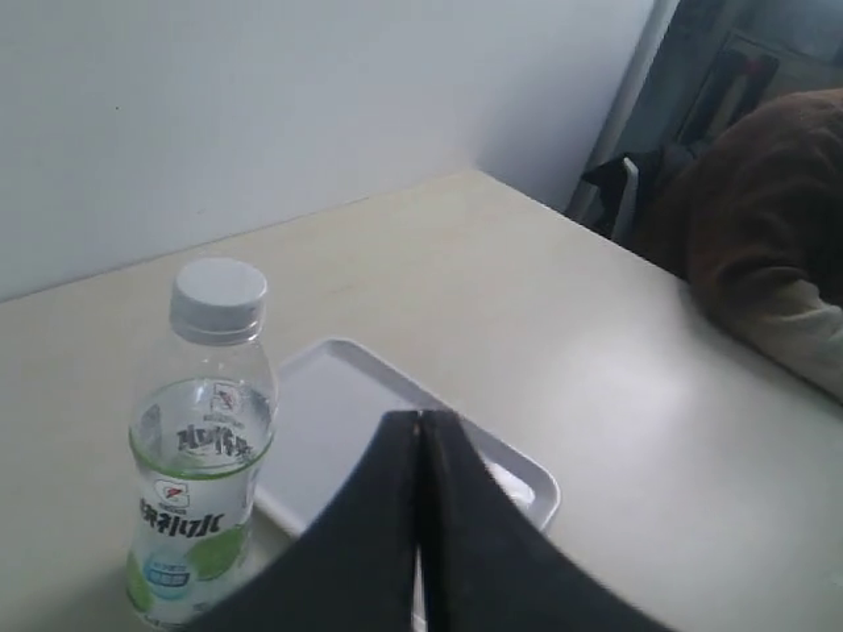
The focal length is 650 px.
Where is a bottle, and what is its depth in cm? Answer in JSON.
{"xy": [195, 500], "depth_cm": 31.8}
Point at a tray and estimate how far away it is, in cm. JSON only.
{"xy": [331, 421], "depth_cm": 54.1}
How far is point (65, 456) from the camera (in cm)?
46.0
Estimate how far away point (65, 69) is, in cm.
49.9
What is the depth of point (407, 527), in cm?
8.0
